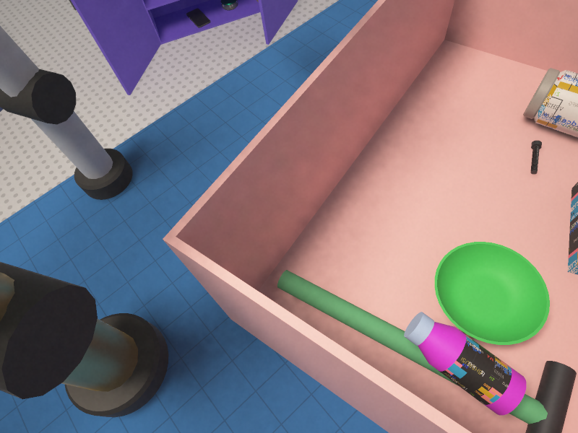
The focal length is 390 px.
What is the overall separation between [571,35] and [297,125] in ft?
1.573

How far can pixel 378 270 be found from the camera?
49.1 cm

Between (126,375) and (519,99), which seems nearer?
(126,375)

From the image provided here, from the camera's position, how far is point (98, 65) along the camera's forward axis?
6.331ft

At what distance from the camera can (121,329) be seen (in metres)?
0.456

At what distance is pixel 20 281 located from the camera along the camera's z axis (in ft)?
0.941

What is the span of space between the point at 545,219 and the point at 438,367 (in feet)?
0.878

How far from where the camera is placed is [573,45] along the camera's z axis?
0.579 m

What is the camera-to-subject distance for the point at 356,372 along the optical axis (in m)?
0.240

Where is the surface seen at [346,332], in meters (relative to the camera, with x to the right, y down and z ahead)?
(0.067, 0.135, 0.458)

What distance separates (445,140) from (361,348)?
33.0cm

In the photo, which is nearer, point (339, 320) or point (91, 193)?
point (339, 320)

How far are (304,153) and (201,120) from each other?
30.5 cm

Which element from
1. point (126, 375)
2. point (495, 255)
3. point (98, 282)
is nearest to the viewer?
point (126, 375)

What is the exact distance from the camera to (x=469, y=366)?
0.355m

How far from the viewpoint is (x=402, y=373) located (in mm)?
430

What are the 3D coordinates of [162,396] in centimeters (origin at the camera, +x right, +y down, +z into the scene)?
(-14.3, 20.5, 44.7)

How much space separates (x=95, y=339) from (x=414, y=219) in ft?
1.295

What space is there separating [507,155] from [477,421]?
35.4 centimetres

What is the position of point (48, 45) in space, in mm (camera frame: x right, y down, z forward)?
(-1255, -893, 2057)

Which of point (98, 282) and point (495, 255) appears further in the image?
point (98, 282)

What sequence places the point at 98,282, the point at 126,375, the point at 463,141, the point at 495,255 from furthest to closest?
the point at 463,141 → the point at 98,282 → the point at 495,255 → the point at 126,375

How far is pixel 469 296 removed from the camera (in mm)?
459
